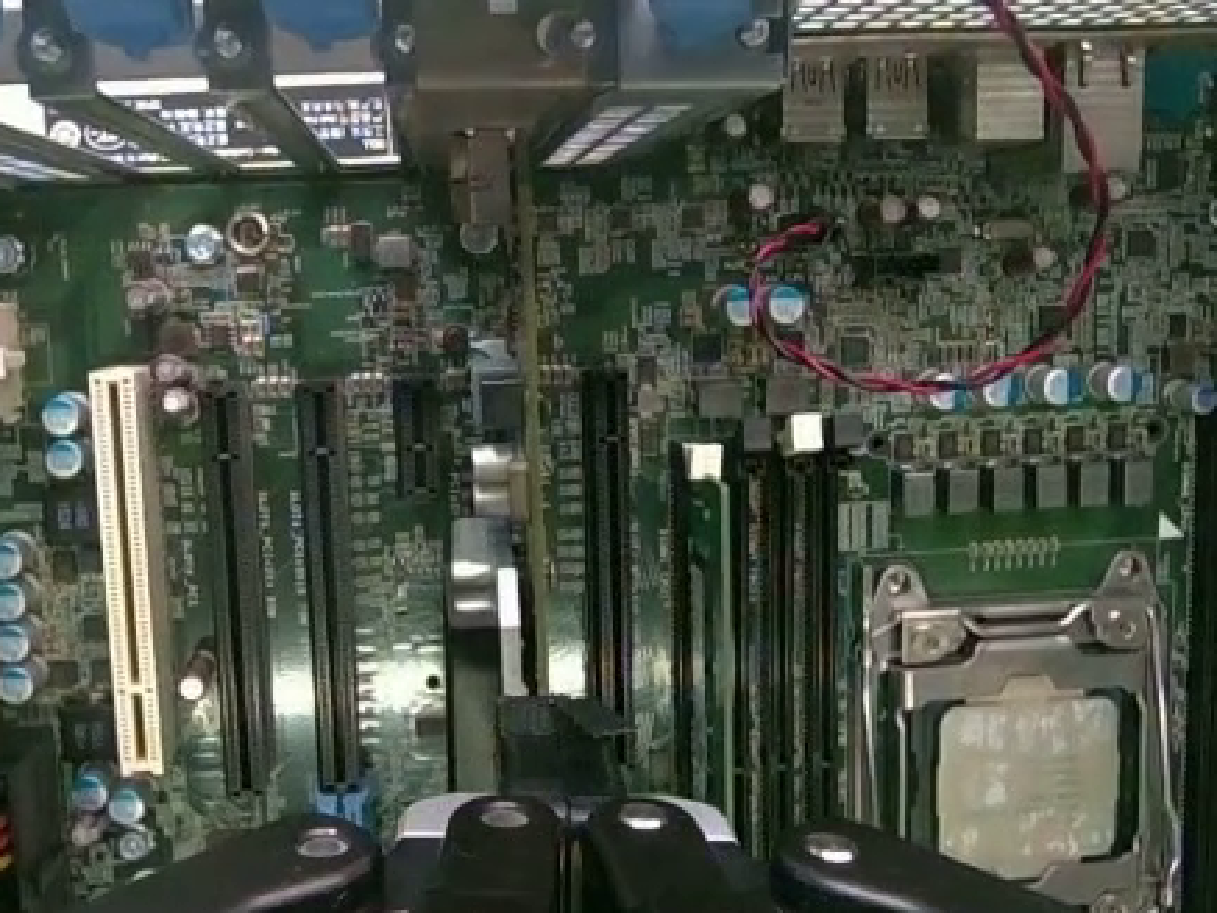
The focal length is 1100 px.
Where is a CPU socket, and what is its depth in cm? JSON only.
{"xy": [1009, 727], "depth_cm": 24.9}
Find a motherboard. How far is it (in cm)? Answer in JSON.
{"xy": [327, 413], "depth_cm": 23.6}
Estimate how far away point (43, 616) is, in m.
0.236
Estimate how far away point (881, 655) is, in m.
0.250
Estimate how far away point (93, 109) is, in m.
0.137
